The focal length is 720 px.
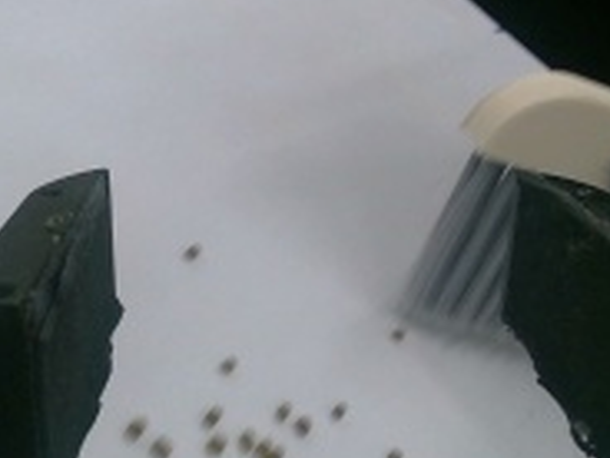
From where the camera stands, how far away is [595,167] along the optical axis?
0.765 ft

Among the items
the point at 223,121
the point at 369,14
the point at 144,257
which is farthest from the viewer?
the point at 369,14

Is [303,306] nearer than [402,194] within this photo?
Yes

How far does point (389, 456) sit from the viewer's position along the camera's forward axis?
0.244 meters

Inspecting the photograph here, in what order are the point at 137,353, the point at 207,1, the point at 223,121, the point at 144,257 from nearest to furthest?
the point at 137,353, the point at 144,257, the point at 223,121, the point at 207,1

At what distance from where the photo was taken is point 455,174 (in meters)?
0.375

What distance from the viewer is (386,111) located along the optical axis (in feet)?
1.266

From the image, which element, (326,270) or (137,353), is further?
(326,270)

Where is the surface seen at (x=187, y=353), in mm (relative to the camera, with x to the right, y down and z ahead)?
(-39, 41, 234)

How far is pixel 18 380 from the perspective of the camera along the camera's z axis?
0.213 feet

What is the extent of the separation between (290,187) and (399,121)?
10.0cm

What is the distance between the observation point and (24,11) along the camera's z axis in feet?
1.017

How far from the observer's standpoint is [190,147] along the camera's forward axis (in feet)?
0.981

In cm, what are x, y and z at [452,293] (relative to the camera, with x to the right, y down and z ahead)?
(5.6, 2.4, 28.2)

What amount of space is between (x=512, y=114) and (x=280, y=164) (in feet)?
0.394

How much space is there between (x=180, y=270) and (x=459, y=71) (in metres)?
0.267

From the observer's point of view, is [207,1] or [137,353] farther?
[207,1]

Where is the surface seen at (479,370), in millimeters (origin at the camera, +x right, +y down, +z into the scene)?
(67, 55, 289)

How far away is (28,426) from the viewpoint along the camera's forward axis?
0.217 feet

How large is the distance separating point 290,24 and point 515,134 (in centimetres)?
20.8

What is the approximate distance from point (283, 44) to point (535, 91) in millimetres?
188

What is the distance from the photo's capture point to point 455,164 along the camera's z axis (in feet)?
1.250

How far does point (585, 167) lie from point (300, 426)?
4.79 inches
